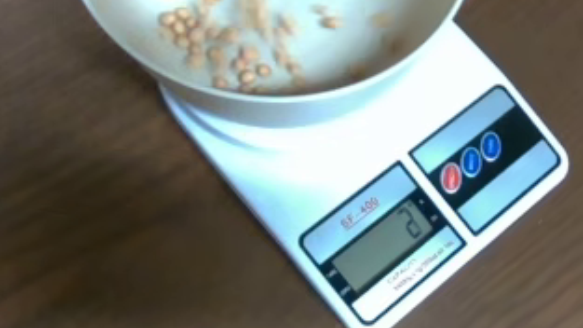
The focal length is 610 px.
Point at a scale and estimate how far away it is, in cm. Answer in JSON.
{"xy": [384, 191], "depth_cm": 30.7}
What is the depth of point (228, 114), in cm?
24.7
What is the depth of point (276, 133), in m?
0.289
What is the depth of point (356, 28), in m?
0.304
